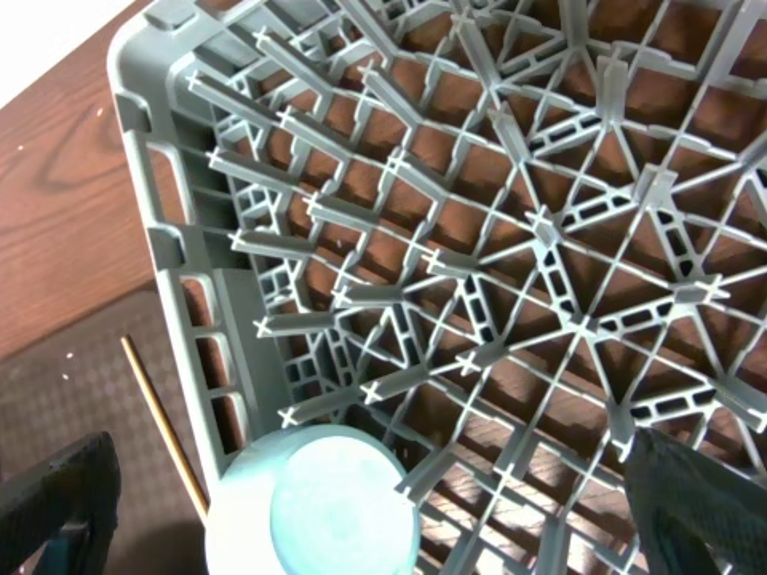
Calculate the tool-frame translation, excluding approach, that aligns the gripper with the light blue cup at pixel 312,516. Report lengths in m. The gripper should go 0.033 metres to the left and 0.141 metres down.
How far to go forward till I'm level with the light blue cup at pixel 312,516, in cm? 11.5 centimetres along the approach axis.
